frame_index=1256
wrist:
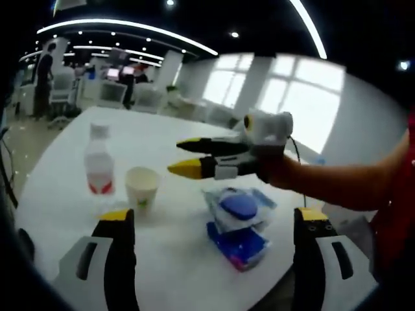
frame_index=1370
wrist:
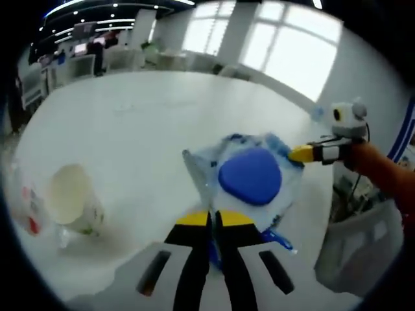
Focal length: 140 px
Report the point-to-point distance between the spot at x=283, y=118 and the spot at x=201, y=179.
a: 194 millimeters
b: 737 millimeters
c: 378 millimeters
b
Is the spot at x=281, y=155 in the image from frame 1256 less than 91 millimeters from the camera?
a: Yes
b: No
b
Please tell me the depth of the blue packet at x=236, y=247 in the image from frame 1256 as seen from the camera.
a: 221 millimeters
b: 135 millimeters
a
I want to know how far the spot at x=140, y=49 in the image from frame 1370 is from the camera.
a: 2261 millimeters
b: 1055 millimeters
a
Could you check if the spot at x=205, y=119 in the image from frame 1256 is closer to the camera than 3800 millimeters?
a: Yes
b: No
a
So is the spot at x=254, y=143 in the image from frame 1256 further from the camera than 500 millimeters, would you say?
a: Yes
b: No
b
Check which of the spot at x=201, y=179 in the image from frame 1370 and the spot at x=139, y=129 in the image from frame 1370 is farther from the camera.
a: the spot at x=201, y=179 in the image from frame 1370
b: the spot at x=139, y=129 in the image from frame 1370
b
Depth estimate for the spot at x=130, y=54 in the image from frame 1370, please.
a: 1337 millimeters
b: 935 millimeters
a
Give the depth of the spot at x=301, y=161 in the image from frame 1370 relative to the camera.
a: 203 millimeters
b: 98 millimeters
a
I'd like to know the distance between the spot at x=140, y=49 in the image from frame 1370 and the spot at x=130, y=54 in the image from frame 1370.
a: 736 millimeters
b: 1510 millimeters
b
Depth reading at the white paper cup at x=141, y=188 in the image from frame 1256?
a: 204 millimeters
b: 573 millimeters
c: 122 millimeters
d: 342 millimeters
a
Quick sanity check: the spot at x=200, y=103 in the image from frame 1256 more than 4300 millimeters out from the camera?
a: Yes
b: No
b
